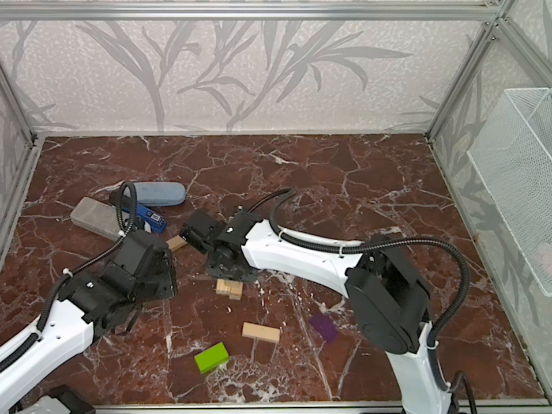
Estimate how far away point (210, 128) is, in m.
1.278
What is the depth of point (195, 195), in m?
1.106
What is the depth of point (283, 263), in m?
0.613
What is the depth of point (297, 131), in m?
1.278
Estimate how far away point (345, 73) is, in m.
1.139
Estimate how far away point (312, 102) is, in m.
1.210
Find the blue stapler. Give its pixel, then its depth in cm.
(123, 202), 103.9 cm
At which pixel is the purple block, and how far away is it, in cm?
(329, 330), 87.9 cm
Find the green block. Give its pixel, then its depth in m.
(214, 357), 0.826 m
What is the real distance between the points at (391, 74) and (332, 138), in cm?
23.4
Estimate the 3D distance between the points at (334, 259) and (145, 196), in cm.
60.8
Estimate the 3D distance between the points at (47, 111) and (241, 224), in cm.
79.7
